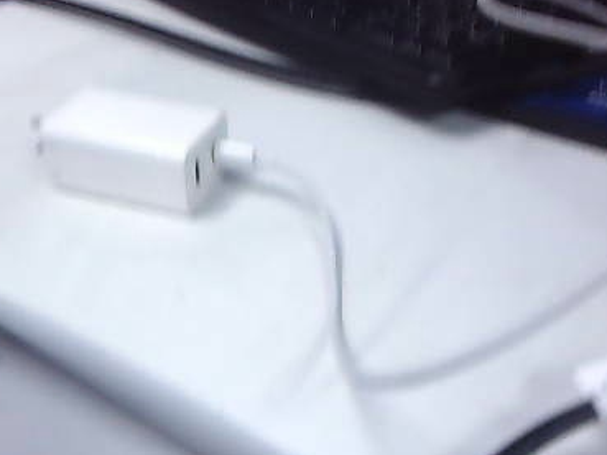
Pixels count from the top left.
(1) Need depth of the point at [474, 316] from the camera. (in inches) Just the number.
Solution: 10.6
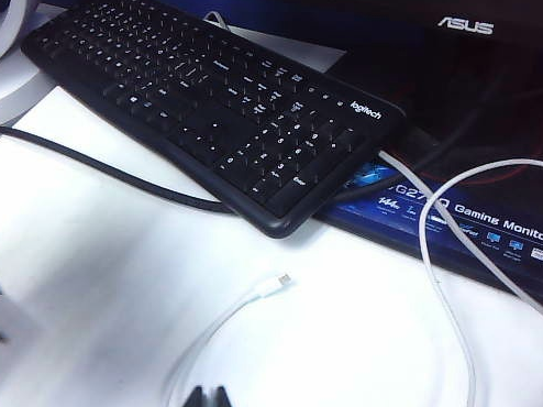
(2) Need depth of the black keyboard near [217, 98] from the camera. (in inches) Just the number.
Solution: 17.6
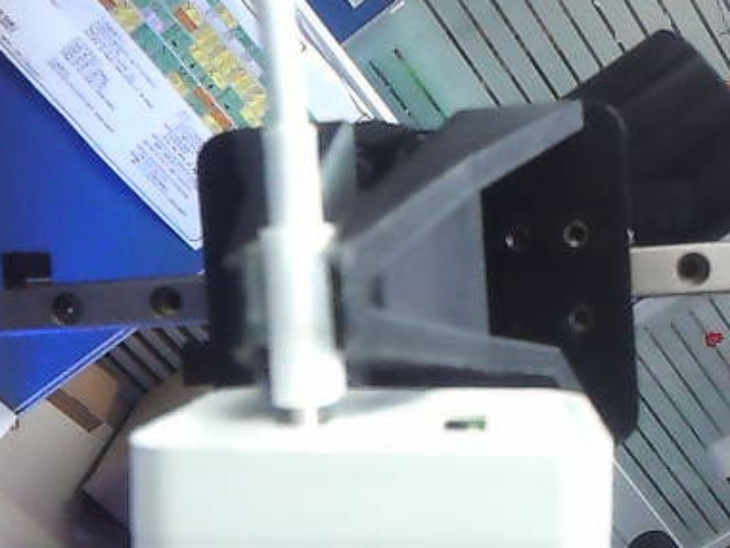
(3) Need depth of the point at [552, 479] from the camera. (in inches) Just the number.
Solution: 2.7
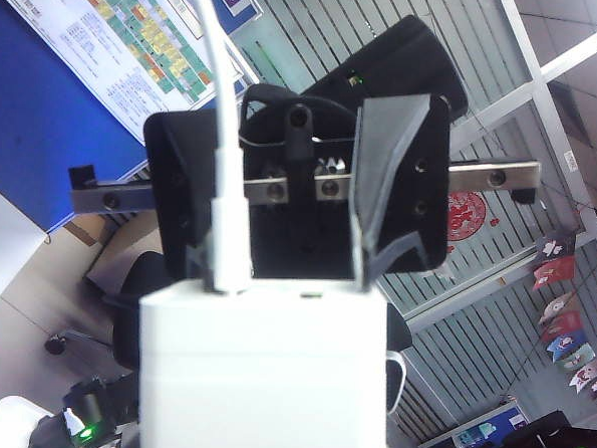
(4) Need depth of the point at [121, 21] from the camera. (in inches) Just the number.
Solution: 28.0
